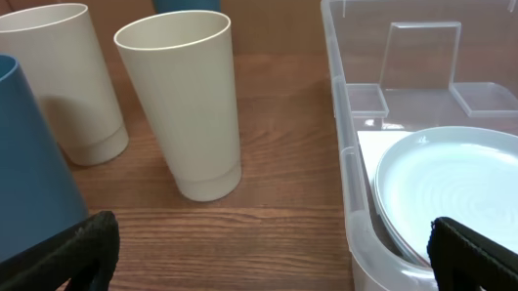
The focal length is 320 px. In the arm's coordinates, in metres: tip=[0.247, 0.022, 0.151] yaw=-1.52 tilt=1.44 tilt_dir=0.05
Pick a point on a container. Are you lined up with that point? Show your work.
Container: at (444, 62)
Going straight down, the gripper lands: below the image
Gap right in the image ≈ 0.227 m
Gap up in the image ≈ 0.345 m
Image right, in the arm's axes = (cos(yaw), sin(yaw)) = (cos(-1.52), sin(-1.52)) = (0.051, -0.999)
Image up, in the arm's axes = (-sin(yaw), cos(yaw)) = (0.999, 0.051)
Move = gap right · image right + gap up · image up = 0.227 · (0.051, -0.999) + 0.345 · (0.999, 0.051) = (0.356, -0.209) m
Target = tip + move = (0.247, 0.022) + (0.356, -0.209) = (0.603, -0.187) m
Distance to move = √(0.356² + (-0.209)²) = 0.413 m
Lined up (within 0.02 m)? 0.413 ≥ 0.02, so no
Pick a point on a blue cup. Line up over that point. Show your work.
Blue cup: at (22, 198)
Going straight down, the gripper lands: below the image
Gap right in the image ≈ -0.181 m
Gap up in the image ≈ 0.090 m
Image right, in the arm's axes = (cos(yaw), sin(yaw)) = (cos(-1.52), sin(-1.52)) = (0.051, -0.999)
Image up, in the arm's axes = (-sin(yaw), cos(yaw)) = (0.999, 0.051)
Move = gap right · image right + gap up · image up = -0.181 · (0.051, -0.999) + 0.090 · (0.999, 0.051) = (0.081, 0.185) m
Target = tip + move = (0.247, 0.022) + (0.081, 0.185) = (0.328, 0.207) m
Distance to move = √(0.081² + 0.185²) = 0.202 m
Lined up before the move (within 0.02 m)? 0.202 ≥ 0.02, so no
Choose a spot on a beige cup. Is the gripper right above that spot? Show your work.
Beige cup: at (188, 51)
Going straight down, the gripper lands: below the image
Gap right in the image ≈ -0.061 m
Gap up in the image ≈ 0.146 m
Image right, in the arm's axes = (cos(yaw), sin(yaw)) = (cos(-1.52), sin(-1.52)) = (0.051, -0.999)
Image up, in the arm's axes = (-sin(yaw), cos(yaw)) = (0.999, 0.051)
Move = gap right · image right + gap up · image up = -0.061 · (0.051, -0.999) + 0.146 · (0.999, 0.051) = (0.143, 0.068) m
Target = tip + move = (0.247, 0.022) + (0.143, 0.068) = (0.390, 0.090) m
Distance to move = √(0.143² + 0.068²) = 0.158 m
Lined up (within 0.02 m)? 0.158 ≥ 0.02, so no
